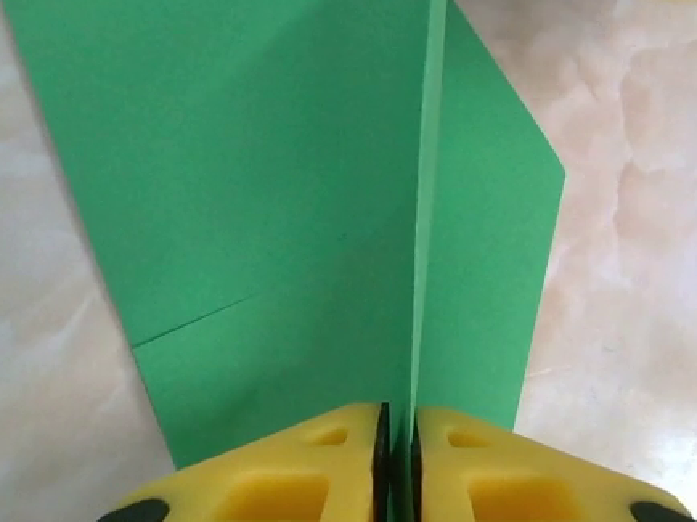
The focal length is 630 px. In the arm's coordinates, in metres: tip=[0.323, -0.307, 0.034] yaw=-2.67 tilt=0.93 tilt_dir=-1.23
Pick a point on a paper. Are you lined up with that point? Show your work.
Paper: at (293, 137)
Spot straight below the gripper: (380, 449)
Gap right in the picture ≈ -0.019 m
Gap up in the picture ≈ 0.059 m
Picture right, in the arm's axes = (cos(yaw), sin(yaw)) = (cos(-2.67), sin(-2.67)) = (-0.891, -0.454)
Picture up, in the arm's axes = (-sin(yaw), cos(yaw)) = (0.454, -0.891)
Move = gap right · picture right + gap up · picture up = -0.019 · (-0.891, -0.454) + 0.059 · (0.454, -0.891) = (0.044, -0.044) m
New position = tip + move = (0.323, -0.307) + (0.044, -0.044) = (0.367, -0.351) m
Length of the move = √(0.044² + (-0.044)²) = 0.062 m
Lined up (within 0.02 m)? 0.062 ≥ 0.02, so no
